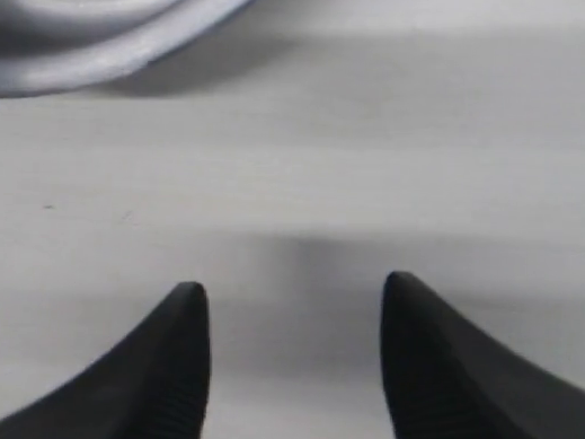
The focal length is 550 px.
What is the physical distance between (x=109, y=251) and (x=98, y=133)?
0.04 m

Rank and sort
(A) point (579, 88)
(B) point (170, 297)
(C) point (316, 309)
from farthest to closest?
1. (C) point (316, 309)
2. (A) point (579, 88)
3. (B) point (170, 297)

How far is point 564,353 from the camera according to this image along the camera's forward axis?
15.5 centimetres

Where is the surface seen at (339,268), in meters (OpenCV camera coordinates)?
(0.013, 0.013, 0.156)

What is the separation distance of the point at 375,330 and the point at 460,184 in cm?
4.7

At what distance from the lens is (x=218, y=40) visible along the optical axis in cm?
14.3

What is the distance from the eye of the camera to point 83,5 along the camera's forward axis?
14.2 cm

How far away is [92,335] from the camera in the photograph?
0.17m

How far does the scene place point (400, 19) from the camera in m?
0.14

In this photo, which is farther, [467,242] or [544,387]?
[467,242]

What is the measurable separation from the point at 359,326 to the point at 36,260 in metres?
0.10

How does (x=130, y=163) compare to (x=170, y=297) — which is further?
(x=130, y=163)

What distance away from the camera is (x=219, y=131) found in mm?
150

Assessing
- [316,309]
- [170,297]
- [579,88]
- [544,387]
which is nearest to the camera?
[544,387]

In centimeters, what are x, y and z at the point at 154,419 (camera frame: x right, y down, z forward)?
(-1.9, 2.7, 7.7)

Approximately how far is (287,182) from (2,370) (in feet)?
0.37

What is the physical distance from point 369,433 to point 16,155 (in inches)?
5.18

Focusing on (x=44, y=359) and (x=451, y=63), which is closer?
(x=451, y=63)

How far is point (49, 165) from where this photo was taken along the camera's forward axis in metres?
0.16

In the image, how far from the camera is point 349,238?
154 millimetres

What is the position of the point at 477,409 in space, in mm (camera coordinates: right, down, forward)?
(23, 23, 71)

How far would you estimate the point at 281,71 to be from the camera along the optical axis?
14.4cm

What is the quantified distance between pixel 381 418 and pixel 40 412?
0.12 meters
